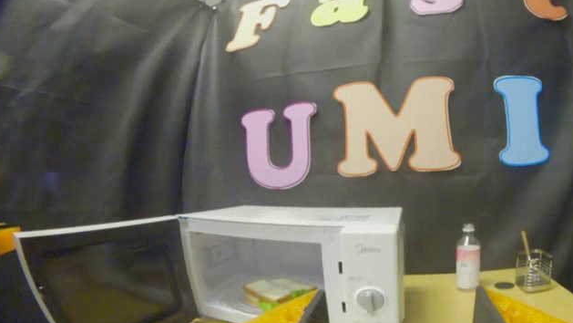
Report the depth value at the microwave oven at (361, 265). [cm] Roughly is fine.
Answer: 38
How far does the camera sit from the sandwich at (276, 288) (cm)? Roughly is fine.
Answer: 57
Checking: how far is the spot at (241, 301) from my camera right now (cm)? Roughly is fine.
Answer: 54
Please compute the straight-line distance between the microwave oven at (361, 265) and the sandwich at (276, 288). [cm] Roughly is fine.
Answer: 27
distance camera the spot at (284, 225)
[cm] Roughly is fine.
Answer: 45
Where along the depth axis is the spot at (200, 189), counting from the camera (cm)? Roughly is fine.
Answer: 116
